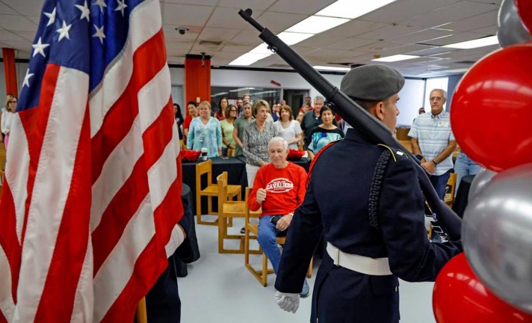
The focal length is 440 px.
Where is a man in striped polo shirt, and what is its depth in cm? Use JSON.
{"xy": [435, 141], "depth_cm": 396.2}
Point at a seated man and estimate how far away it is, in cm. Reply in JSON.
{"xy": [277, 199], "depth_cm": 306.6}
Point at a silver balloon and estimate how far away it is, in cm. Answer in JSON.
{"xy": [480, 182], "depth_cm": 103.8}
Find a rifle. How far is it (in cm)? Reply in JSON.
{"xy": [363, 125], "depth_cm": 139.1}
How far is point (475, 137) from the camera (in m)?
0.889
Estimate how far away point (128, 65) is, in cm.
127.7
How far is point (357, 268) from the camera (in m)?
1.415
